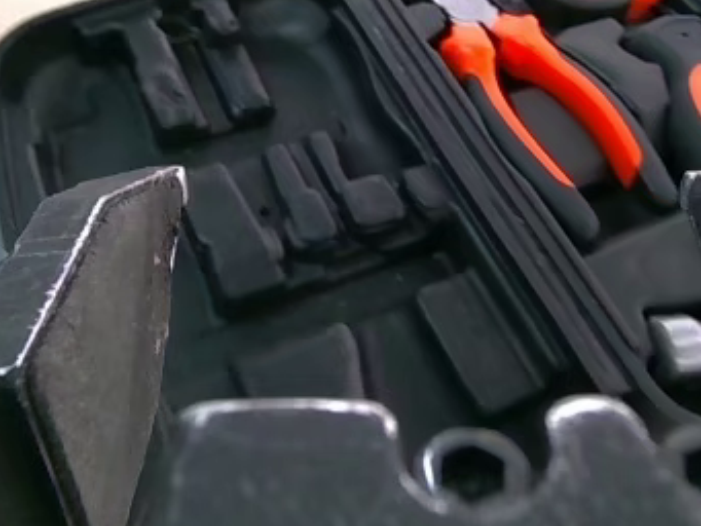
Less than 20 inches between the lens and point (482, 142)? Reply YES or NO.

YES

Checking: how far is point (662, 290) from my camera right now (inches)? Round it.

10 inches from the camera.

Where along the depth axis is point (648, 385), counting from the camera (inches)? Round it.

It's about 9 inches away.

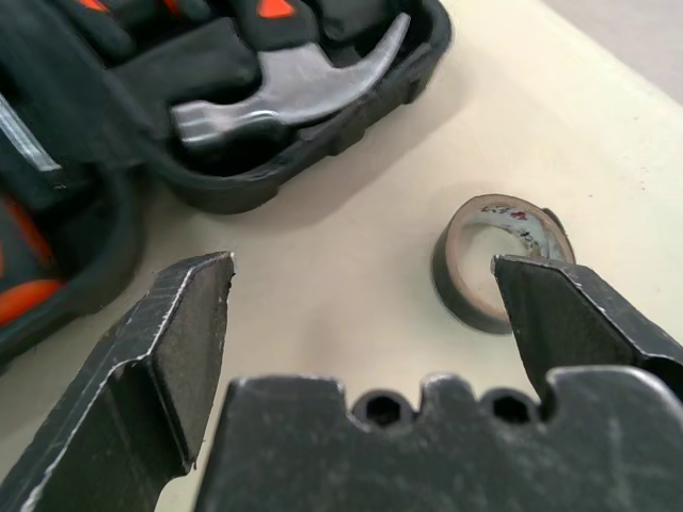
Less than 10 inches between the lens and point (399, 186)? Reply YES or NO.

YES

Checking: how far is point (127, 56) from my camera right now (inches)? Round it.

6 inches from the camera.

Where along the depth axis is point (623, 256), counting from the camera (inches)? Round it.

It's about 7 inches away.

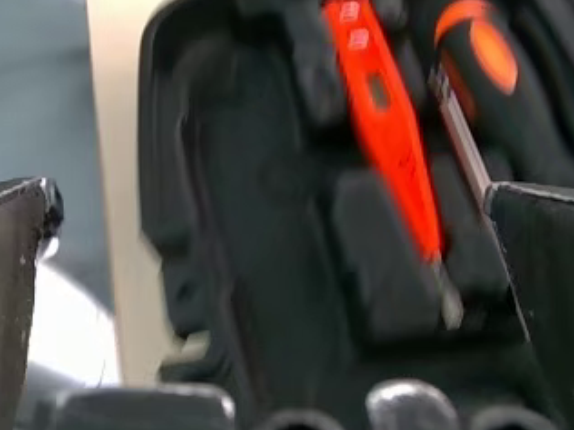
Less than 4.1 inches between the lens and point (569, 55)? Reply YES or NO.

NO

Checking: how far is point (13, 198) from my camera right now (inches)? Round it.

3 inches from the camera.

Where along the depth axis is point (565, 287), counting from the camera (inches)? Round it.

It's about 3 inches away.

